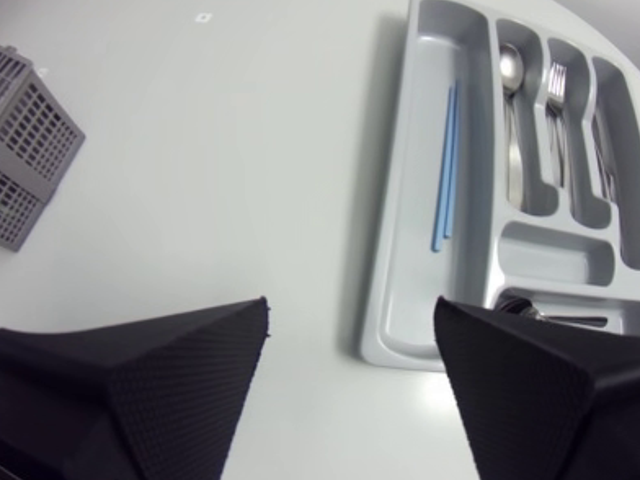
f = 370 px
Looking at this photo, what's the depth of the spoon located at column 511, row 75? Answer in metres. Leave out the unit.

0.331

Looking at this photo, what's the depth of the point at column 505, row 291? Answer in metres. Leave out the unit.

0.254

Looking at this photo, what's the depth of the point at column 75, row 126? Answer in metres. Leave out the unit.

0.295

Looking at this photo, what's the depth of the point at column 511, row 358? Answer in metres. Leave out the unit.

0.068

